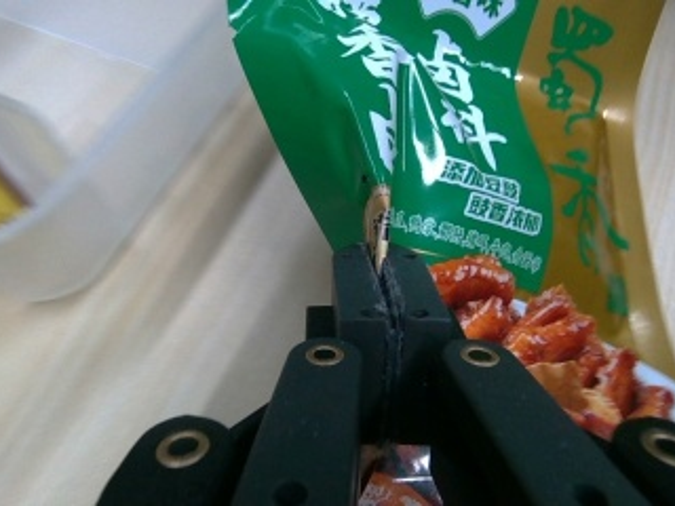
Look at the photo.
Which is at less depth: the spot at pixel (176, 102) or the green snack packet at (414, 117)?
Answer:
the green snack packet at (414, 117)
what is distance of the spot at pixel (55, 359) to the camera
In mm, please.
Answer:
140 millimetres
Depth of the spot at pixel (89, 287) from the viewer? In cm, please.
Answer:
15.1 centimetres
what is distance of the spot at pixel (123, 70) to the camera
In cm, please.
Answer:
19.9 centimetres
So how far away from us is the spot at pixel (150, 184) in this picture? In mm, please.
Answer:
154 millimetres
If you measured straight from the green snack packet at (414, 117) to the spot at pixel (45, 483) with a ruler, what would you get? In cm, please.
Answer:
14.0 centimetres
